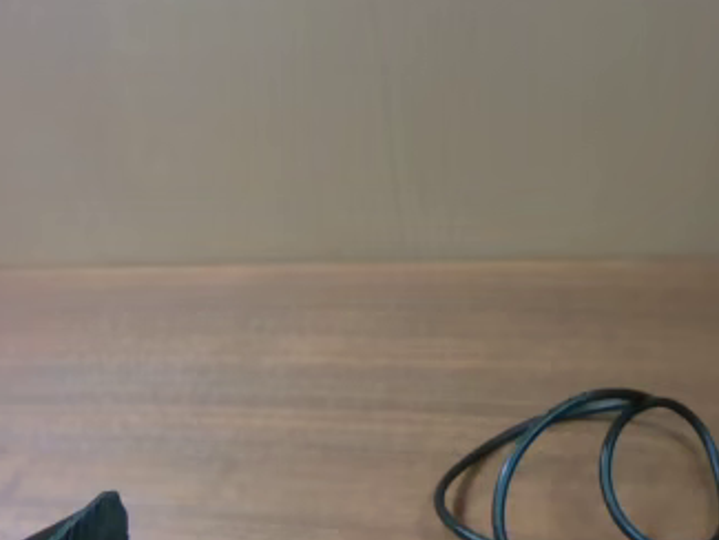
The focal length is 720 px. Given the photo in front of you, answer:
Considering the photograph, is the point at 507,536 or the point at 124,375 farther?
the point at 124,375

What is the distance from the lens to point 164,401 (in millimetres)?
509

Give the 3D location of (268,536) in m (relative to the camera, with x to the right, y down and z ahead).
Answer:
(-0.044, 0.135, 0.370)

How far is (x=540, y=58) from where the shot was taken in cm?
55.1

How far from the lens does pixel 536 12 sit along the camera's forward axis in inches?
21.15

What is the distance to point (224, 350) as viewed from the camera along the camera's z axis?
22.10 inches

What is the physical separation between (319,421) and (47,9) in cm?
46.7

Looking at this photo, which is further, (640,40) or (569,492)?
(640,40)

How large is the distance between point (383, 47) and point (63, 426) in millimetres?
366

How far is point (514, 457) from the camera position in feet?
1.18

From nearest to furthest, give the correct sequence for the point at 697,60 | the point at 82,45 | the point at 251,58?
the point at 697,60 → the point at 251,58 → the point at 82,45

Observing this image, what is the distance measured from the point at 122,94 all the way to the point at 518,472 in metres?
0.51

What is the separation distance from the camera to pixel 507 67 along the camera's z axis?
563 mm

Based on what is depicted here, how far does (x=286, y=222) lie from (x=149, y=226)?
148 millimetres

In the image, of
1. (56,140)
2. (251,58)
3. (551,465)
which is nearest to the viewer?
(551,465)

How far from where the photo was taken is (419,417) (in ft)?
1.44

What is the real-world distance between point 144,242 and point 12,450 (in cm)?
30.7

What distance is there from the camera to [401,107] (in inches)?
23.96

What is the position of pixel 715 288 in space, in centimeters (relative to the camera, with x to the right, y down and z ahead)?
(27.2, 1.4, 51.4)

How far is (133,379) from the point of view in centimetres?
54.7

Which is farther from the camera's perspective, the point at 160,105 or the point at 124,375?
the point at 160,105

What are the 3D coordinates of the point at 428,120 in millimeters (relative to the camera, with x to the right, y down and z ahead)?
(59, -125, 605)

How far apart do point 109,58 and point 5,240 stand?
0.840 ft
